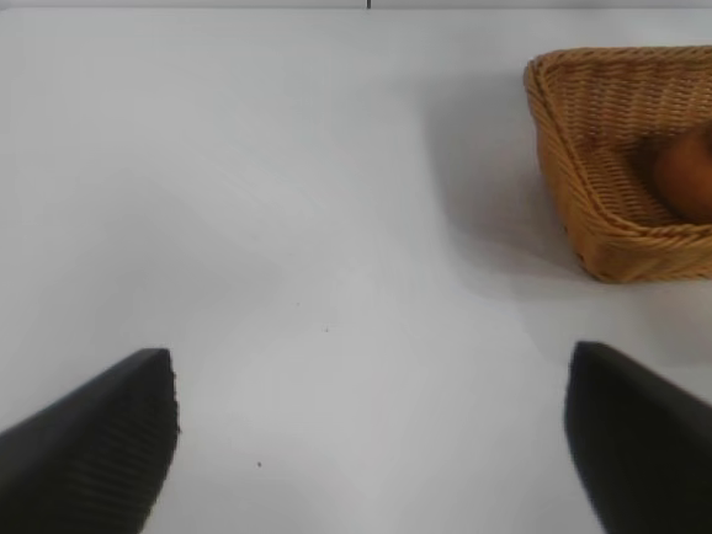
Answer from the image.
Looking at this photo, what's the depth of the spot at pixel x=176, y=80, in millimetres?

Measured from the camera, the spot at pixel x=176, y=80 is 614 millimeters away.

i need the depth for the spot at pixel x=673, y=370
Report lengths in millimetres.

Along the camera's viewing axis, the spot at pixel x=673, y=370 is 408 millimeters out.

Camera-wise, the spot at pixel x=76, y=54 or the spot at pixel x=526, y=243, which is closer?

The nearer to the camera, of the spot at pixel x=76, y=54 and the spot at pixel x=526, y=243, is the spot at pixel x=526, y=243.

depth from camera for the spot at pixel x=125, y=30
Report lengths in millimetres.

In this image, the depth of the spot at pixel x=125, y=30 is roughly 671 millimeters.

